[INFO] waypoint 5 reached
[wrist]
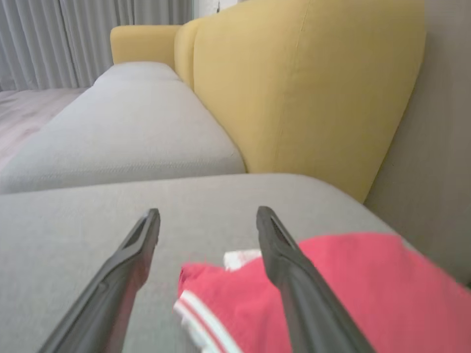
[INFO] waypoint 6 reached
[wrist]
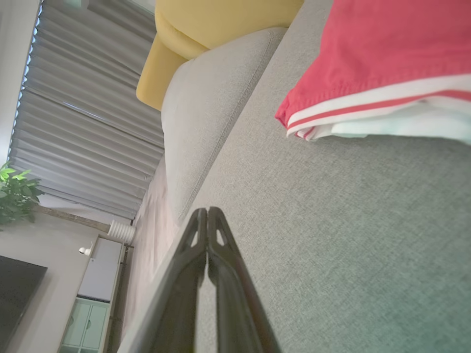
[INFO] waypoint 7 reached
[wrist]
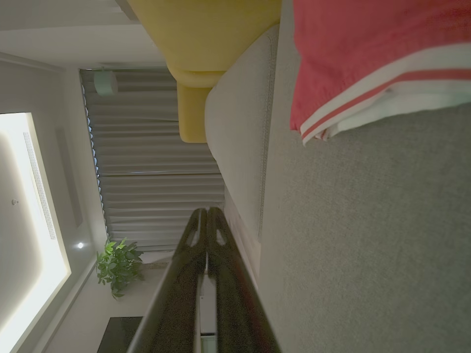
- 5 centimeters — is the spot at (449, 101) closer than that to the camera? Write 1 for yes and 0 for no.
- 0
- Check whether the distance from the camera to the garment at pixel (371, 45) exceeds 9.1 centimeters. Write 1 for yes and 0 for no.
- 1
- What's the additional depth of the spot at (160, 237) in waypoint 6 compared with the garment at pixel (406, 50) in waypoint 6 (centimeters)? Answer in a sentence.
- My estimate is 190.8 centimeters.
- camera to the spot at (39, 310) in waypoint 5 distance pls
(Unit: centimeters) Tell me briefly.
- Estimated at 16.3 centimeters.
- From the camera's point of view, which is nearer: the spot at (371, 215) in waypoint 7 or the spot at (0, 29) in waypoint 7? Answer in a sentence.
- The closer one is the spot at (371, 215) in waypoint 7.
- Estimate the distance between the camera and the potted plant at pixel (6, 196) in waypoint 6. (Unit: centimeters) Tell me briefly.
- Roughly 256.6 centimeters.
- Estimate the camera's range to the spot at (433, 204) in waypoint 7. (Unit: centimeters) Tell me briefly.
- 13.5 centimeters or so.
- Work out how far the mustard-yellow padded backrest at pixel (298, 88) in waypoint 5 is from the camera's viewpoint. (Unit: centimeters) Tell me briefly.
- Roughly 48.1 centimeters from the viewpoint.
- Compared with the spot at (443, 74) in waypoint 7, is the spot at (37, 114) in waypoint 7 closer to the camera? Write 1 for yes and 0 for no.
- 0
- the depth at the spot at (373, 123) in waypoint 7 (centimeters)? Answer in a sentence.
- It's 17.4 centimeters away.
